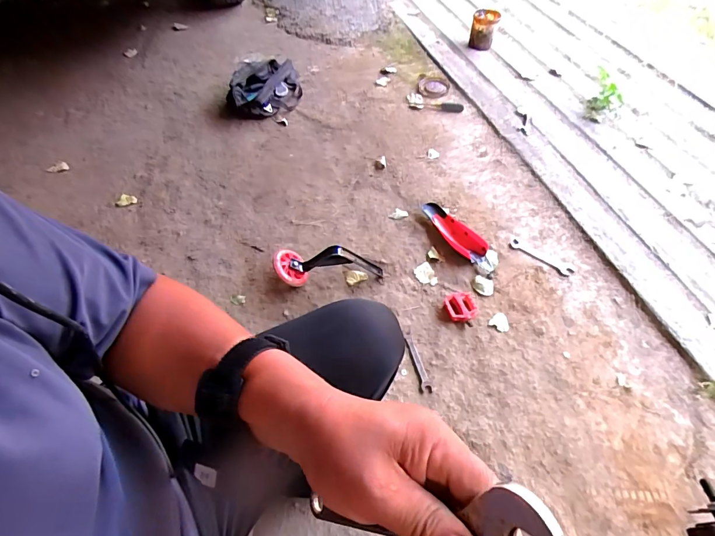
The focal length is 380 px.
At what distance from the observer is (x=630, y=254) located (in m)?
1.07

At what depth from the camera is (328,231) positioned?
1161mm

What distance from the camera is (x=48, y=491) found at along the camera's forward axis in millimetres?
198

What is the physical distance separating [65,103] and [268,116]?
31.08 inches

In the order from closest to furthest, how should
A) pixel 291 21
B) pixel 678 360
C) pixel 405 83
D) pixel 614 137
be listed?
pixel 678 360
pixel 614 137
pixel 405 83
pixel 291 21

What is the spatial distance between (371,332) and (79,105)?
1.68 metres

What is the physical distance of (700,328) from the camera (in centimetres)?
92.7

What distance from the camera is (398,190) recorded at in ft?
4.15

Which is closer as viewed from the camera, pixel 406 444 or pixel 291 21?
pixel 406 444

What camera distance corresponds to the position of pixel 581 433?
0.82 metres

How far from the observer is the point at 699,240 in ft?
3.58

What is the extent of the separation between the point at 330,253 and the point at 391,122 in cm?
72.1

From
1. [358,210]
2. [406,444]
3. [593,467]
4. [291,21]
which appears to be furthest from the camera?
[291,21]

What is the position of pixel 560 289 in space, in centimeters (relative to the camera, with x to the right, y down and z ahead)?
(54.1, 5.8, 102.7)

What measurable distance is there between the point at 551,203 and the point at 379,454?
1.17 metres

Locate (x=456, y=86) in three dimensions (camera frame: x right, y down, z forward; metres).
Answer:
(0.404, -0.743, 1.571)

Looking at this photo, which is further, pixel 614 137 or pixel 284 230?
pixel 614 137

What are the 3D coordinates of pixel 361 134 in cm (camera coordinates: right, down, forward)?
(1.4, -50.9, 146.3)

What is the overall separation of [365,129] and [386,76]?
365mm

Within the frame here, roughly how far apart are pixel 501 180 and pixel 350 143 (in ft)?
1.80

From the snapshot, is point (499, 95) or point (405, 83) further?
point (405, 83)

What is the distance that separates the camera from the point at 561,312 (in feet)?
3.26

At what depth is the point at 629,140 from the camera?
1.33 meters
